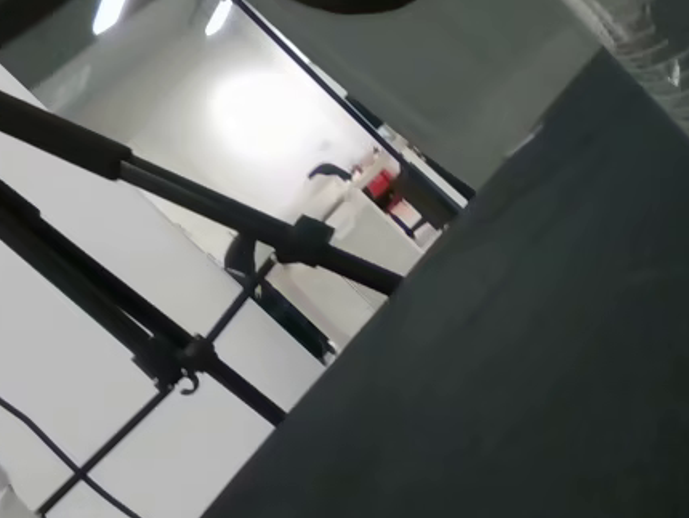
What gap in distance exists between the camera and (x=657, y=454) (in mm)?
198

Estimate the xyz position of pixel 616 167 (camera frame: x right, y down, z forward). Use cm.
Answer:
(12.5, -4.2, 44.9)

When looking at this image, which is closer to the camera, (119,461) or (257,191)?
(119,461)

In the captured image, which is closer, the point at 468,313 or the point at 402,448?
the point at 402,448

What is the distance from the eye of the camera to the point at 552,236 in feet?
1.440

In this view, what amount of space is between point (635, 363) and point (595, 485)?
0.149 feet

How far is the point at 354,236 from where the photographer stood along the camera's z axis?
111.21 inches

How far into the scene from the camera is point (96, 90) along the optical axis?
8.641 meters

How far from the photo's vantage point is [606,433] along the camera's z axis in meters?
0.226

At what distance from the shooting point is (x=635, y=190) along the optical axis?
0.384 meters

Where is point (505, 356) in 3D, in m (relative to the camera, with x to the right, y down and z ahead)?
(0.057, 0.035, 0.346)

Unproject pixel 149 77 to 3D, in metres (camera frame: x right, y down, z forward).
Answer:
(-1.674, -1.561, 8.535)

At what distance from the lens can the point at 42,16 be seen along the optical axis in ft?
27.987

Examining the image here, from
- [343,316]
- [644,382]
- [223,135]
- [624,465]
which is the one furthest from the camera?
[223,135]

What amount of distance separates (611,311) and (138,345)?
2.056ft

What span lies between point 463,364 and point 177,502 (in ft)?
6.544

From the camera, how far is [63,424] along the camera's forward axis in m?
2.210

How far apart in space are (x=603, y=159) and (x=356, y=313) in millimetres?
2430

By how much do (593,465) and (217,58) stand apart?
846.1 centimetres

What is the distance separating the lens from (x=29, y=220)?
0.917 m

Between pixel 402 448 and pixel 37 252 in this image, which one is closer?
pixel 402 448

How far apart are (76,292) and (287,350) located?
6.404 ft

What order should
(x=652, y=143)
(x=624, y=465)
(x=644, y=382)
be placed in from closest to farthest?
(x=624, y=465) < (x=644, y=382) < (x=652, y=143)
